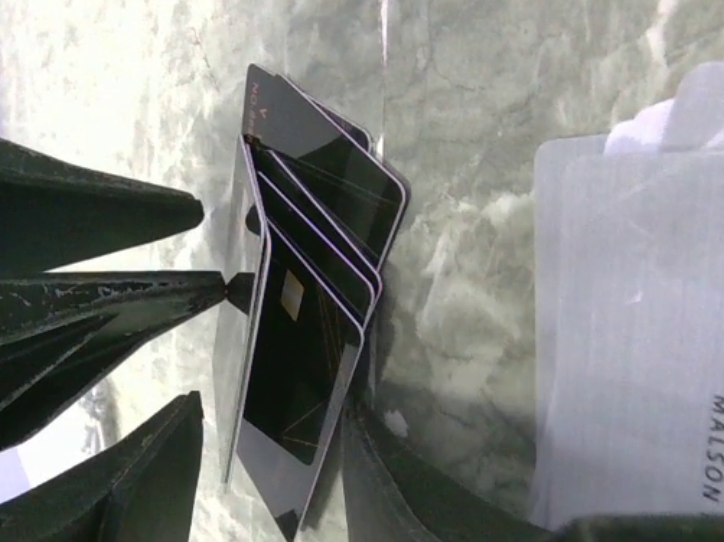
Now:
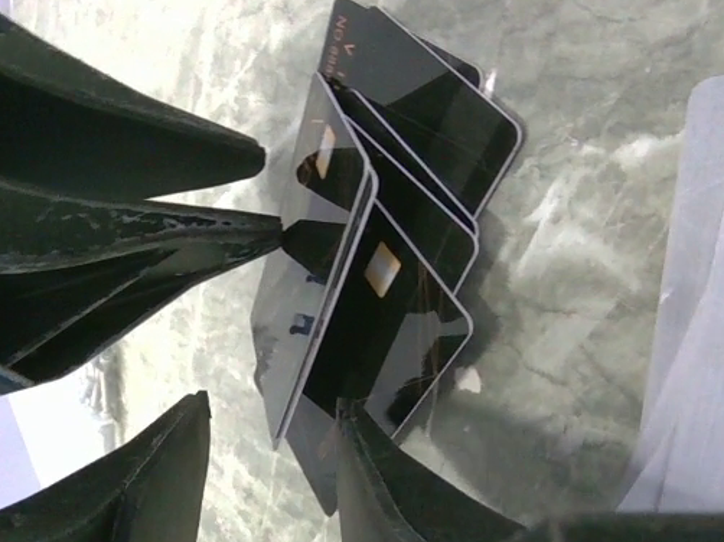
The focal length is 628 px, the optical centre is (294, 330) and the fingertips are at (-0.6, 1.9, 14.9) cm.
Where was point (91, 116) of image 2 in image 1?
[23, 190]
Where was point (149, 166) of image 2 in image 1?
[87, 231]
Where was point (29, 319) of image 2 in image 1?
out of view
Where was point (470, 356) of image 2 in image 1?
[395, 401]
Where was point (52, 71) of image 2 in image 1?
out of view
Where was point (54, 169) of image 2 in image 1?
out of view
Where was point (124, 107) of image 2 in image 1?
[54, 179]
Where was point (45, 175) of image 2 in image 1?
out of view
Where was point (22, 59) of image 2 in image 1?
out of view
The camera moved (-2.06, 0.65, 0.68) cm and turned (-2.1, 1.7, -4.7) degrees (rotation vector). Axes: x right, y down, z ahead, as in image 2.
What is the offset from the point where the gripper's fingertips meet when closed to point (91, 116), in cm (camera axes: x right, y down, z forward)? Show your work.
Same point in image 1: (23, 190)
Lens distortion: small
With the camera's turn undone = (23, 190) rotated by (2.1, -1.7, 4.7) degrees = (12, 141)
Disparity in x = 12 - 91 = -79 px
Pixels from centre = 12 - 294 = -282 px
Depth = (focal length * move right - pixels from centre * move ahead) / disparity = (628 * (-2.06) - (-282) * 0.68) / (-79) = (-1293.68 - (-191.76)) / (-79) = -1101.92 / (-79) = 13.9 cm
Right of the camera = (x - centre x) * depth / focal length = (91 - 294) * 13.9 / 628 = -4.5 cm
Down from the camera = (y - centre y) * depth / focal length = (116 - 330) * 13.9 / 628 = -4.7 cm
From the fingertips = (right, down, depth) - fingertips = (-4.5, -4.7, 13.9) - (-0.6, 1.9, 14.9) = (-3.9, -6.6, -1.0) cm
Is that point where the fingertips would close? no
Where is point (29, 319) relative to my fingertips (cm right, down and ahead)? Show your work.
Same point in image 1: out of view, so can't triangulate
Depth ≈ 14.8 cm
Right of the camera = (x - centre x) * depth / focal length = (29 - 294) * 14.8 / 628 = -6.2 cm
Down from the camera = (y - centre y) * depth / focal length = (319 - 330) * 14.8 / 628 = -0.3 cm
From the fingertips = (right, down, depth) - fingertips = (-6.2, -0.3, 14.8) - (-0.6, 1.9, 14.9) = (-5.6, -2.2, -0.1) cm
Is that point where the fingertips would close? no
